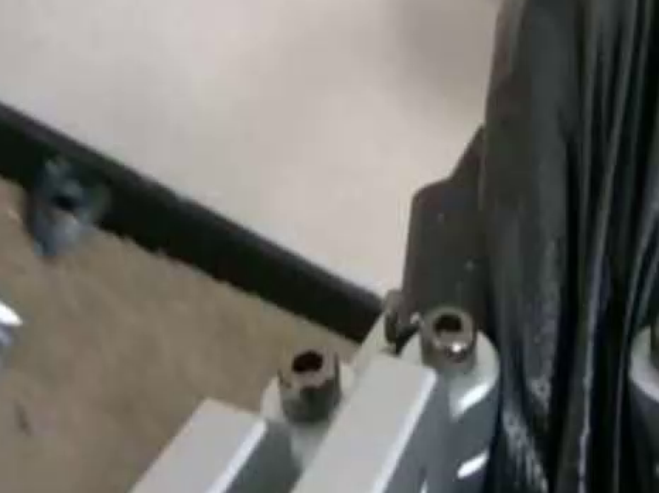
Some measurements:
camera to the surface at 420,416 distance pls 3.2 inches.
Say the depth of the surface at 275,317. 27.1 inches.
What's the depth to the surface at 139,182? 25.5 inches.
